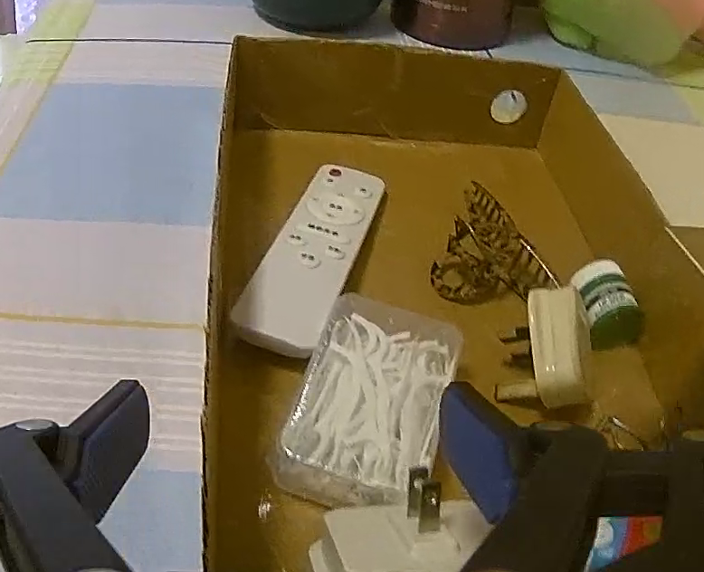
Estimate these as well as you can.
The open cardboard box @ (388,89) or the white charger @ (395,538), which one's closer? The white charger.
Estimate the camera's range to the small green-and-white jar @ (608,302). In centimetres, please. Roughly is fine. Around 31 centimetres.
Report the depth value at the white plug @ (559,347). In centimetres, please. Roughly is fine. Roughly 26 centimetres.
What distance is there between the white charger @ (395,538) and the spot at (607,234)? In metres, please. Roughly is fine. They're about 0.23 metres apart.
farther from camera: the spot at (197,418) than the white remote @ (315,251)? No
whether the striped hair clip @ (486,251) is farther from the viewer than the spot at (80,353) Yes
